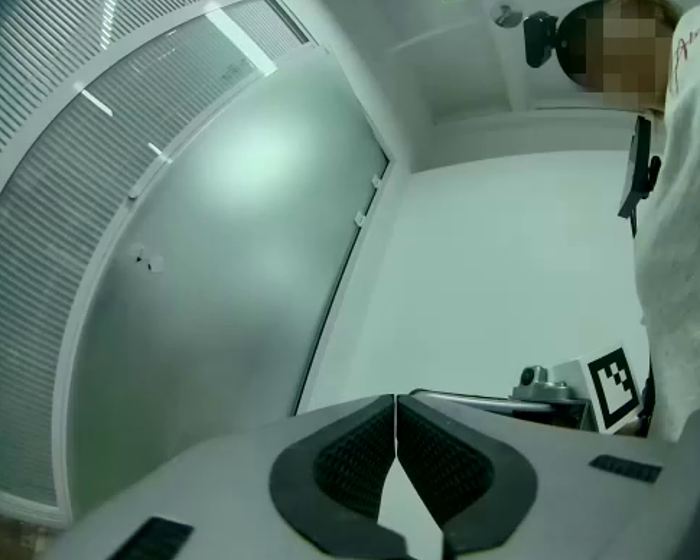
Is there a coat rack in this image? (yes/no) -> no
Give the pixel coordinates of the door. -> 221,285
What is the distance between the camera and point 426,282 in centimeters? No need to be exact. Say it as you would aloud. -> one hundred seven centimetres
